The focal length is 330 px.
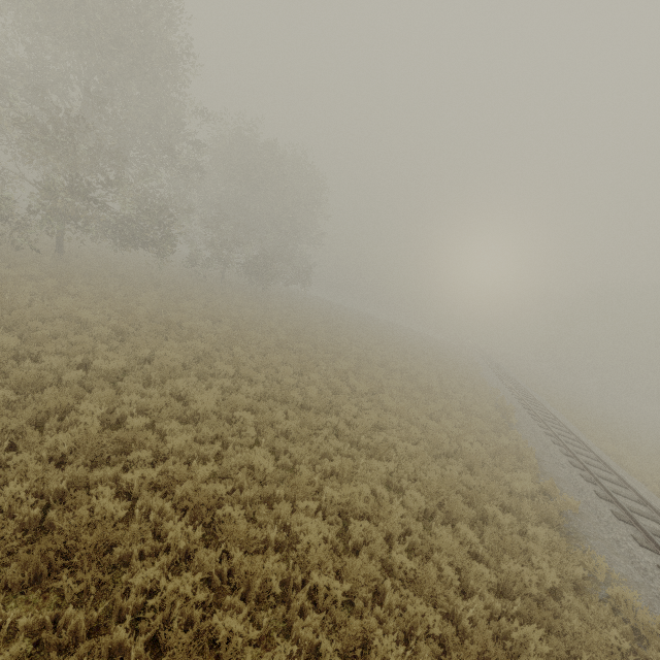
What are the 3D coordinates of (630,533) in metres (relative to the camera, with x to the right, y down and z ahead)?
(8.71, 5.90, 9.56)

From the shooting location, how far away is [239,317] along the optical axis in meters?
21.2

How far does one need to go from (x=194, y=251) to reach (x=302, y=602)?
30.3m

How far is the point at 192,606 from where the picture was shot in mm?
4488

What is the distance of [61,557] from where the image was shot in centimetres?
471

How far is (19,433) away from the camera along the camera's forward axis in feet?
21.5

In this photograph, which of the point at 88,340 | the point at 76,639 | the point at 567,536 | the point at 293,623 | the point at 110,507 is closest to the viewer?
the point at 76,639

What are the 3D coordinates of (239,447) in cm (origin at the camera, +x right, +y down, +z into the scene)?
(-224, 291, 820)

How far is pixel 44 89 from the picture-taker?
56.8ft

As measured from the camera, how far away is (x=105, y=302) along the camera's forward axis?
1505cm

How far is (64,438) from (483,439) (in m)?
14.5

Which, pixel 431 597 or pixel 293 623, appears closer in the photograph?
pixel 293 623

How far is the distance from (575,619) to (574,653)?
73 cm

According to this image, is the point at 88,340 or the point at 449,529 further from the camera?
the point at 88,340

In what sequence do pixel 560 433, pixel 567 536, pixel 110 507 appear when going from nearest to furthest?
pixel 110 507, pixel 567 536, pixel 560 433

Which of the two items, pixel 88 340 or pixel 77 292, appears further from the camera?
pixel 77 292

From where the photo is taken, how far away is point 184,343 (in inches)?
538

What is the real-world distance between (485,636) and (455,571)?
1591 mm

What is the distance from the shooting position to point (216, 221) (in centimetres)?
3109

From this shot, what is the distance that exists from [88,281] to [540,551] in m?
22.9

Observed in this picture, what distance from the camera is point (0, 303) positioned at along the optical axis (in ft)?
37.1
